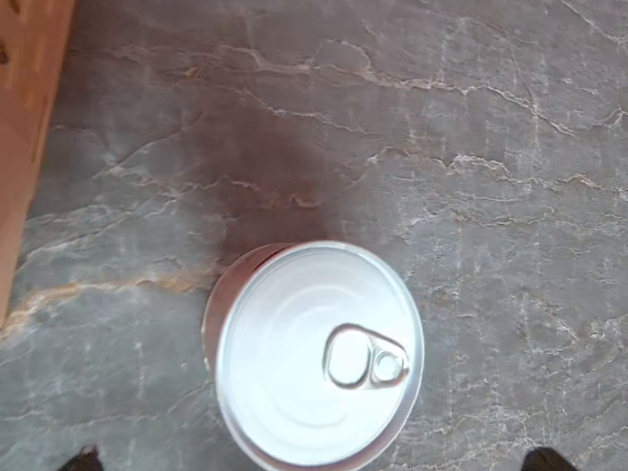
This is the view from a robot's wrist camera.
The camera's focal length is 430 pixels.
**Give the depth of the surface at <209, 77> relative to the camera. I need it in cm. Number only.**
20.0

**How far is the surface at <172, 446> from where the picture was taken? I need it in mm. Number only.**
191

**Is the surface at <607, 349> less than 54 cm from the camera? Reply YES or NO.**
YES.

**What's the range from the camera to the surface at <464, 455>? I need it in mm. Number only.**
237

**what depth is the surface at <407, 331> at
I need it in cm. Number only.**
16.1

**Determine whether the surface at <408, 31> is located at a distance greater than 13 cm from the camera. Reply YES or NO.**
YES.

